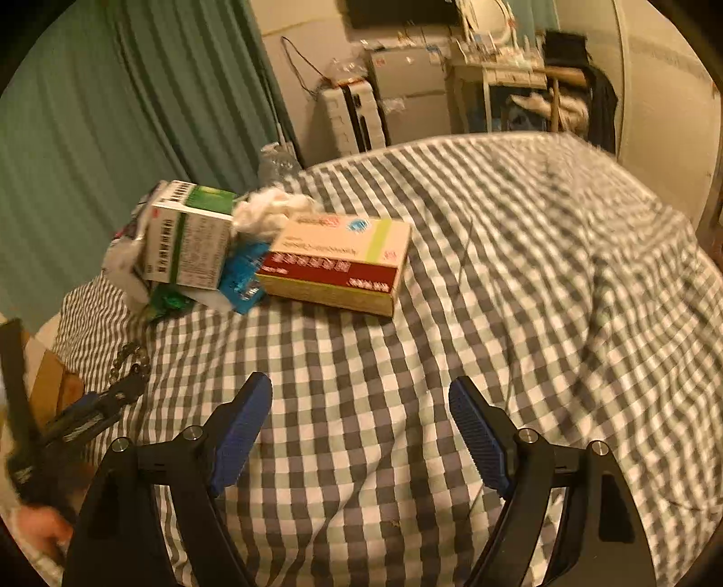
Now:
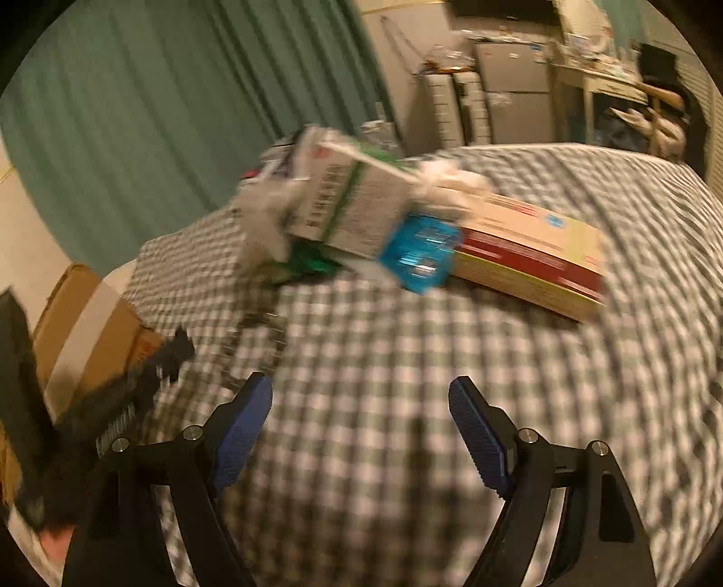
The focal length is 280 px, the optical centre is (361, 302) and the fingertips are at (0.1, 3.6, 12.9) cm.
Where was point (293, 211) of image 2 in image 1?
[145, 262]
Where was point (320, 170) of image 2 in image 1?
[157, 226]
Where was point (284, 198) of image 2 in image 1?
[130, 256]
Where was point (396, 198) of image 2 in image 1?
[217, 236]
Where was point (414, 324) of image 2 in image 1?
[237, 341]
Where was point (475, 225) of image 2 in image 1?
[277, 246]
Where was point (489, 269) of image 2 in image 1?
[287, 284]
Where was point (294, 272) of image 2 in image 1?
[160, 310]
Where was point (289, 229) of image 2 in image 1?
[147, 277]
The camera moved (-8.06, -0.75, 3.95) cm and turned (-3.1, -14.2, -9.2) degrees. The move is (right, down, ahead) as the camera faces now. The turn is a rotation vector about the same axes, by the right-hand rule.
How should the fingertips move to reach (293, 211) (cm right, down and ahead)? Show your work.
In image 1: (145, 262)
Lens distortion: too large to triangulate
Depth ≈ 17.7 cm
Right of the camera ≈ -4.5 cm
Down from the camera ≈ -6.2 cm
Offset = (right, down, depth) − fingertips = (-4.5, -6.2, 17.7) − (0.1, 3.6, 12.9) = (-4.6, -9.8, 4.8) cm
Is that point where the fingertips would close? no
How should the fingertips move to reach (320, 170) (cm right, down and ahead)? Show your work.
In image 1: (157, 226)
Lens distortion: too large to triangulate
Depth ≈ 16.8 cm
Right of the camera ≈ -2.7 cm
Down from the camera ≈ -8.8 cm
Offset = (right, down, depth) − fingertips = (-2.7, -8.8, 16.8) − (0.1, 3.6, 12.9) = (-2.8, -12.4, 3.9) cm
Is that point where the fingertips would close? no
